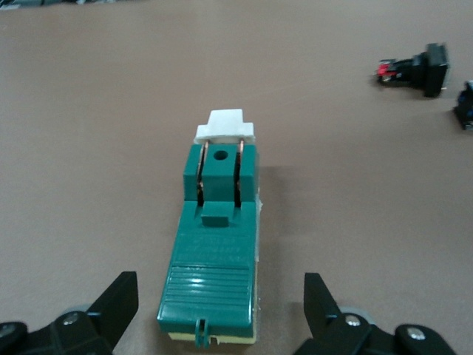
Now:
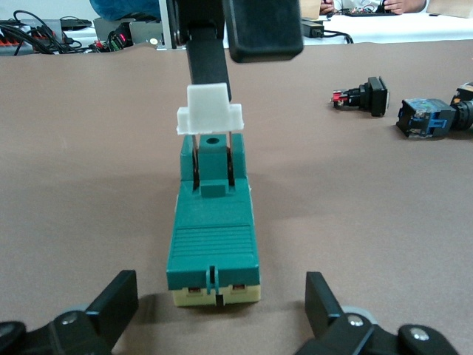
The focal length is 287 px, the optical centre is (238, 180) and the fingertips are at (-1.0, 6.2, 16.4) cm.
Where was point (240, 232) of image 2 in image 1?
[237, 277]
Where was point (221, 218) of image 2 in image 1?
[219, 257]
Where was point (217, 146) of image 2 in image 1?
[225, 163]
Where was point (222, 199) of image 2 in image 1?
[224, 230]
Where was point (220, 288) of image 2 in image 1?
[213, 335]
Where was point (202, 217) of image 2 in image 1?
[200, 253]
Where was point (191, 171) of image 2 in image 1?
[195, 191]
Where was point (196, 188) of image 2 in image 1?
[200, 209]
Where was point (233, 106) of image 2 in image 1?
[245, 124]
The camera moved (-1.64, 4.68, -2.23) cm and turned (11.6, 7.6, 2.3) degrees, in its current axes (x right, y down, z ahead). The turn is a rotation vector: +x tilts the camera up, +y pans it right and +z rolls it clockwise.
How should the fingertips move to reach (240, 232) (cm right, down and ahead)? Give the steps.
Same point in image 1: (237, 277)
Lens distortion: small
Without the rotation = (237, 277) rotated by (-11.6, -7.6, -2.3) degrees = (202, 350)
Shift in y = 350 - 232 = 118 px
Pixels from centre = 350 - 180 = 170 px
Depth = (focal length × move down - pixels from centre × move ahead) / shift = (287 × 4.68 - 170 × (-2.23)) / 118 = (1343.16 - (-379.1)) / 118 = 1722.26 / 118 = 14.6 cm
Right of the camera = (x - centre x) × depth / focal length = (240 - 238) × 14.6 / 287 = 0.1 cm
Down from the camera = (y - centre y) × depth / focal length = (232 - 180) × 14.6 / 287 = 2.6 cm
Offset = (right, down, depth) - fingertips = (0.1, 2.6, 14.6) - (-1.0, 6.2, 16.4) = (1.1, -3.6, -1.8) cm
Between the fingers? no
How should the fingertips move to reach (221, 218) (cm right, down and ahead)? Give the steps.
Same point in image 1: (219, 257)
Lens distortion: small
Without the rotation = (219, 257) rotated by (-11.6, -7.6, -2.3) degrees = (182, 328)
Shift in y = 328 - 218 = 110 px
Pixels from centre = 328 - 180 = 148 px
Depth = (focal length × move down - pixels from centre × move ahead) / shift = (287 × 4.68 - 148 × (-2.23)) / 110 = (1343.16 - (-330.04)) / 110 = 1673.2 / 110 = 15.2 cm
Right of the camera = (x - centre x) × depth / focal length = (221 - 238) × 15.2 / 287 = -0.9 cm
Down from the camera = (y - centre y) × depth / focal length = (218 - 180) × 15.2 / 287 = 2.0 cm
Offset = (right, down, depth) - fingertips = (-0.9, 2.0, 15.2) - (-1.0, 6.2, 16.4) = (0.1, -4.2, -1.2) cm
Between the fingers? no
